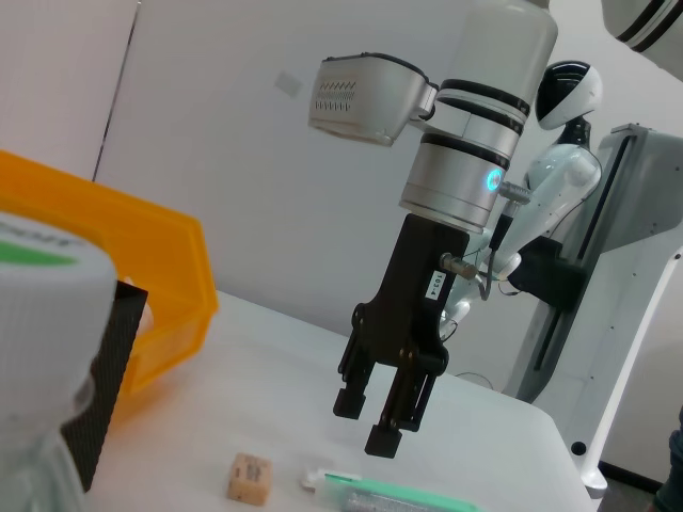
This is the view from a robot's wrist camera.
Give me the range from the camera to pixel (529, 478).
~21.1 inches
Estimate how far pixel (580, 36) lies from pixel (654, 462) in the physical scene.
~70.2 inches
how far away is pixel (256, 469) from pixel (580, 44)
~88.6 inches
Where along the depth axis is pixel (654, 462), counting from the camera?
~109.2 inches
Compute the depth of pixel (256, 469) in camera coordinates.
~15.1 inches
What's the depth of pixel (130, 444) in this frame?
~15.5 inches
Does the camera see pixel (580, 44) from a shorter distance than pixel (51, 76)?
nope
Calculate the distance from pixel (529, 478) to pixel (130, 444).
~12.7 inches
